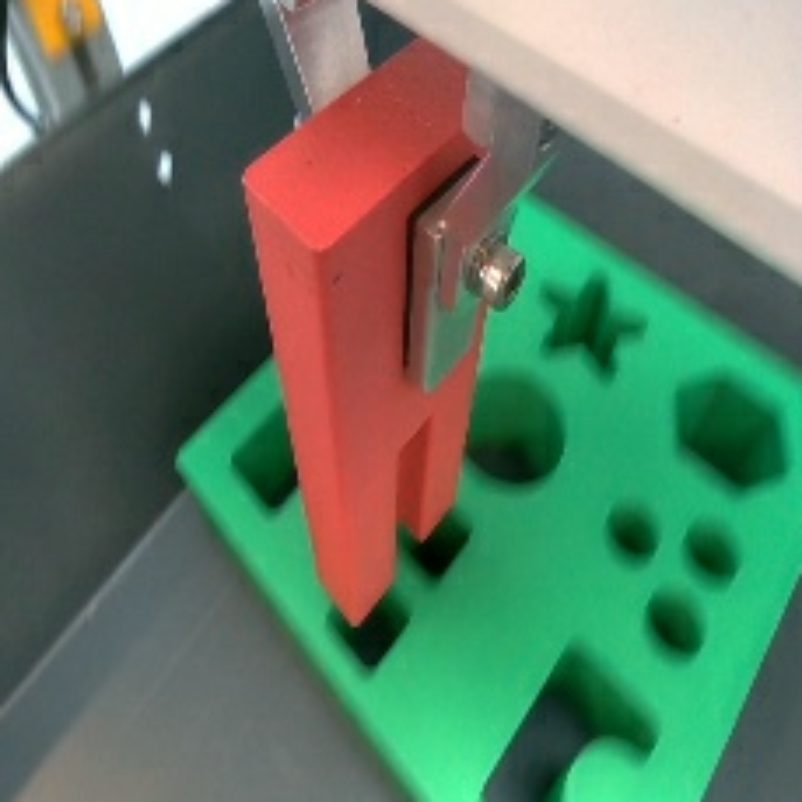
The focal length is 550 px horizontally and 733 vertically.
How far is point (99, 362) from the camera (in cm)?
26.2
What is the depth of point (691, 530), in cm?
23.5
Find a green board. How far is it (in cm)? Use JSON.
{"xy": [562, 670], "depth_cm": 23.2}
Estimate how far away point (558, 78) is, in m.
0.072
